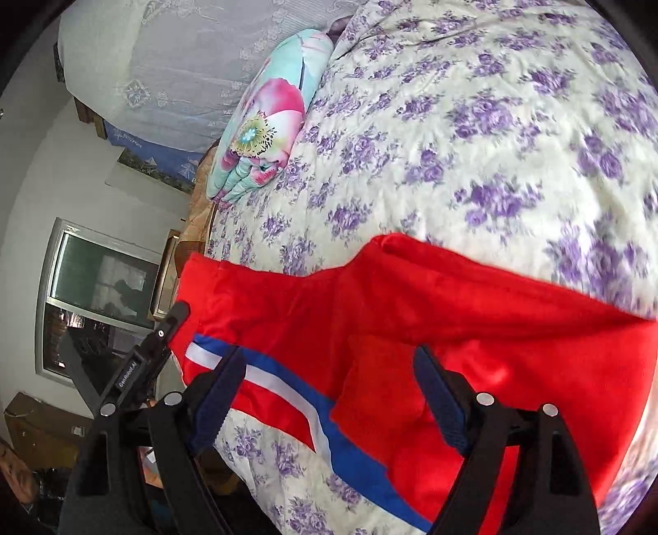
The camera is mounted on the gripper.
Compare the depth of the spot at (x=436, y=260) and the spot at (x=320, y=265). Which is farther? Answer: spot at (x=320, y=265)
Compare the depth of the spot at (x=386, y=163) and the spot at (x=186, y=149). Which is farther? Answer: spot at (x=186, y=149)
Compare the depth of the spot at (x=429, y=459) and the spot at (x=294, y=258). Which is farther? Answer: spot at (x=294, y=258)
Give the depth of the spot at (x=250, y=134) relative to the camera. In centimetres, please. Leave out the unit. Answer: 38.5
